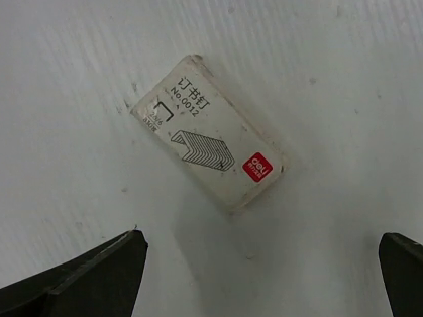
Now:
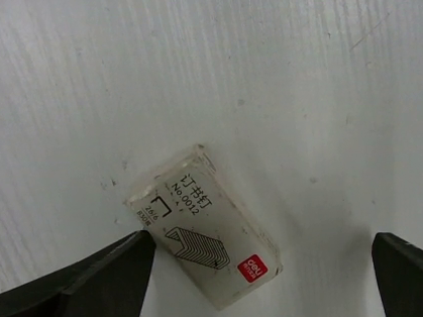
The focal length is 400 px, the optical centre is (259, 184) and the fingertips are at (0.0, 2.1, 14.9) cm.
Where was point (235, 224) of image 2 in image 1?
[234, 122]
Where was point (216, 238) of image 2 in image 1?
[218, 139]
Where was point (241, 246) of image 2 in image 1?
[244, 145]
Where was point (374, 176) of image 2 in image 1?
[375, 69]
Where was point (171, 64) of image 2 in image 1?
out of view
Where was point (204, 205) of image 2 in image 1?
[203, 106]
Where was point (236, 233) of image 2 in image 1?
[237, 132]
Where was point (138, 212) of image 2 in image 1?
[144, 119]
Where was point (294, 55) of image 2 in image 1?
out of view
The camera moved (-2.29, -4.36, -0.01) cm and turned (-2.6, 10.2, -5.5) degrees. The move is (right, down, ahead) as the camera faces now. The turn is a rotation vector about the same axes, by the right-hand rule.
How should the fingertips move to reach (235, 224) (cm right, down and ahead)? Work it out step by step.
Same point in image 1: (234, 122)
Lens distortion: small
With the camera's turn undone = (234, 122) rotated by (2.6, -10.2, 5.5) degrees = (168, 96)
Shift in y = 96 - 224 = -128 px
Pixels from centre = 96 - 184 = -88 px
Depth = (focal length · move down - pixels from centre · move ahead) / shift = (400 · (-4.36) - (-88) · (-0.01)) / (-128) = (-1744 - 0.88) / (-128) = -1744.88 / (-128) = 13.6 cm
Right of the camera = (x - centre x) · depth / focal length = (235 - 259) · 13.6 / 400 = -0.8 cm
Down from the camera = (y - centre y) · depth / focal length = (224 - 184) · 13.6 / 400 = 1.4 cm
Offset = (right, down, depth) - fingertips = (-0.8, 1.4, 13.6) - (0.0, 2.1, 14.9) = (-0.8, -0.7, -1.3) cm
If I closed now, would that point be between the fingertips? maybe
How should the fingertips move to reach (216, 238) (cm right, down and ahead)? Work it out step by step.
Same point in image 1: (218, 139)
Lens distortion: small
With the camera's turn undone = (218, 139) rotated by (2.6, -10.2, 5.5) degrees = (149, 111)
Shift in y = 111 - 238 = -127 px
Pixels from centre = 111 - 184 = -73 px
Depth = (focal length · move down - pixels from centre · move ahead) / shift = (400 · (-4.36) - (-73) · (-0.01)) / (-127) = (-1744 - 0.73) / (-127) = -1744.73 / (-127) = 13.7 cm
Right of the camera = (x - centre x) · depth / focal length = (216 - 259) · 13.7 / 400 = -1.5 cm
Down from the camera = (y - centre y) · depth / focal length = (238 - 184) · 13.7 / 400 = 1.8 cm
Offset = (right, down, depth) - fingertips = (-1.5, 1.8, 13.7) - (0.0, 2.1, 14.9) = (-1.5, -0.3, -1.2) cm
If I closed now, would that point be between the fingertips? maybe
